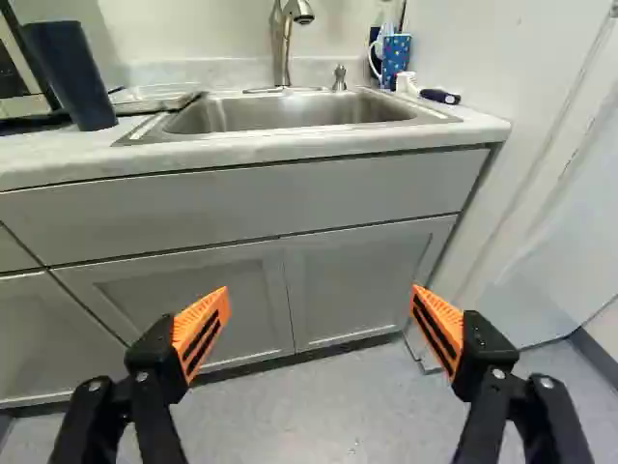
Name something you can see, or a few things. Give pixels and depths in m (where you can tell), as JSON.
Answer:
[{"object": "flat pale tray", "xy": [153, 101]}, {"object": "faucet", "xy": [283, 43], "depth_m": 0.629}, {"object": "blue patterned mug", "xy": [397, 61], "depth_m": 0.688}]

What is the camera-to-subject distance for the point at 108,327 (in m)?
0.528

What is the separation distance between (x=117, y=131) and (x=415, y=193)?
1.927ft

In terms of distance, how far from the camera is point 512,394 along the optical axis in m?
0.096

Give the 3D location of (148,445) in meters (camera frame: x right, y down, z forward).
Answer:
(-0.060, 0.072, 0.079)

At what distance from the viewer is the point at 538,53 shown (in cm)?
36.5

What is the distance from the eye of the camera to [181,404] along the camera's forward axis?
73.1cm

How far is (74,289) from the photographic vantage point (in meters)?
0.449

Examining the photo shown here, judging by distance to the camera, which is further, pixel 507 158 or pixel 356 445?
pixel 356 445

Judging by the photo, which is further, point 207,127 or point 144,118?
point 207,127

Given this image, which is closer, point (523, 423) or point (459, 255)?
point (523, 423)

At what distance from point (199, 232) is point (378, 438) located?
2.505 feet

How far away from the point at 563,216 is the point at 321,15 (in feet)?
2.814

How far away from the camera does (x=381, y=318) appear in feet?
2.467

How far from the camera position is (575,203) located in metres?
0.388

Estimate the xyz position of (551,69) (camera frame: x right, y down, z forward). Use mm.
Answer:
(381, -281, 349)

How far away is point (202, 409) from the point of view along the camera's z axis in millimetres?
723

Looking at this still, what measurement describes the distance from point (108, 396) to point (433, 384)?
0.939m
